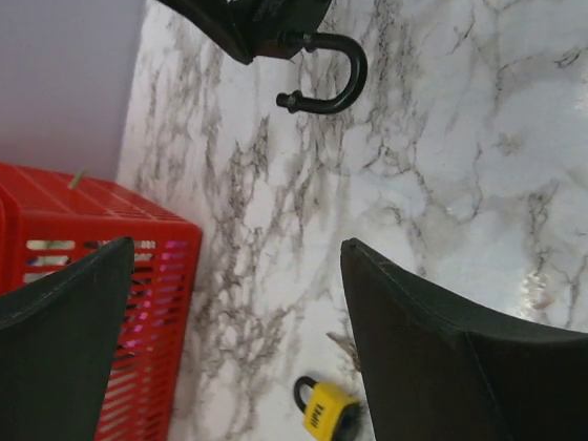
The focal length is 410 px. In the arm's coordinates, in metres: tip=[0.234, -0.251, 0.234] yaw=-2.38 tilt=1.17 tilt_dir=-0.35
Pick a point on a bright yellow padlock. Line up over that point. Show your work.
Bright yellow padlock: at (332, 411)
Where the gripper would land: (462, 240)
Offset right in the picture ≈ -0.103 m
Offset up in the picture ≈ -0.143 m
Picture right, in the arm's axes = (cos(yaw), sin(yaw)) = (cos(-2.38), sin(-2.38)) = (-0.724, -0.690)
Picture up, in the arm's axes = (-sin(yaw), cos(yaw)) = (0.690, -0.724)
Move = offset right × picture right + offset up × picture up = -0.103 × (-0.724, -0.690) + (-0.143) × (0.690, -0.724) = (-0.024, 0.175) m
Goal = tip + move = (0.234, -0.251) + (-0.024, 0.175) = (0.210, -0.076) m
Length of the move = √((-0.024)² + 0.175²) = 0.177 m
Lined up to begin with (within 0.02 m)? 0.177 ≥ 0.02, so no
